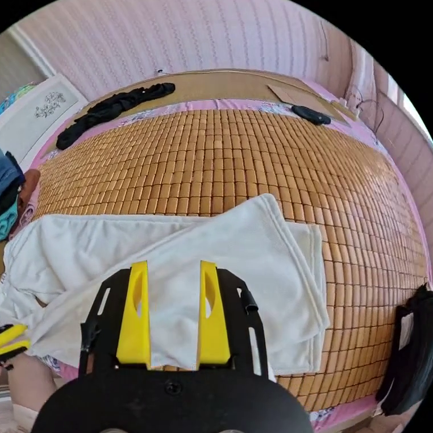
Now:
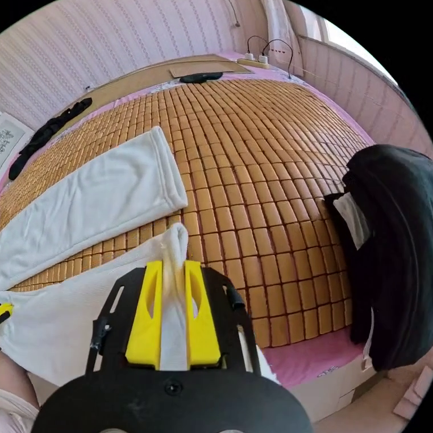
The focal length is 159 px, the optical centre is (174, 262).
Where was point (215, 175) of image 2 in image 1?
[356, 272]
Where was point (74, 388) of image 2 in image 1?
on the gripper
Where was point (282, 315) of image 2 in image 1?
[357, 383]
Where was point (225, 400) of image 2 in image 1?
on the gripper
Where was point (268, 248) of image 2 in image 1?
[367, 341]
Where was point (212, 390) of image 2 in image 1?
on the gripper
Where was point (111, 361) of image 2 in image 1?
on the gripper
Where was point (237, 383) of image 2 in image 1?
on the gripper
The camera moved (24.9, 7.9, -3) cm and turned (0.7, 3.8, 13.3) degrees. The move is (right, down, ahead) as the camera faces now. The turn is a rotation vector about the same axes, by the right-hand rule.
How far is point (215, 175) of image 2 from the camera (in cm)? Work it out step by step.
Same point in image 1: (356, 272)
Lens distortion: too large to triangulate
Depth ≈ 22.1 cm
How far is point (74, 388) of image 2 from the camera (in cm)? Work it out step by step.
Same point in image 1: it moves with the camera, so can't triangulate
Depth ≈ 4.0 cm
